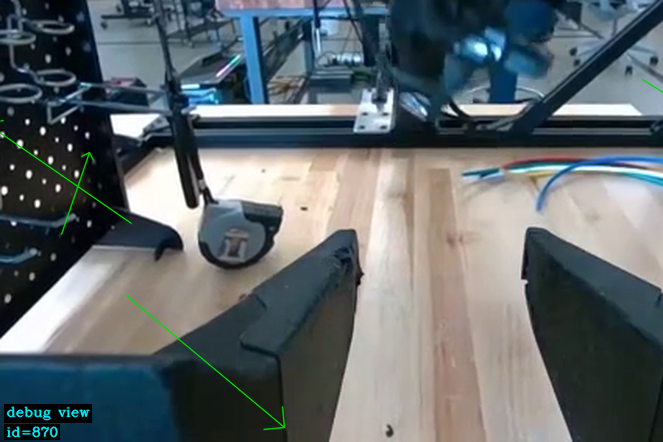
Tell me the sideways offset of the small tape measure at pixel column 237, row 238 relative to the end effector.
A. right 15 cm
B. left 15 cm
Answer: B.
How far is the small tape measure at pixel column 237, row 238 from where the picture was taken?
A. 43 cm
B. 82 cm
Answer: A.
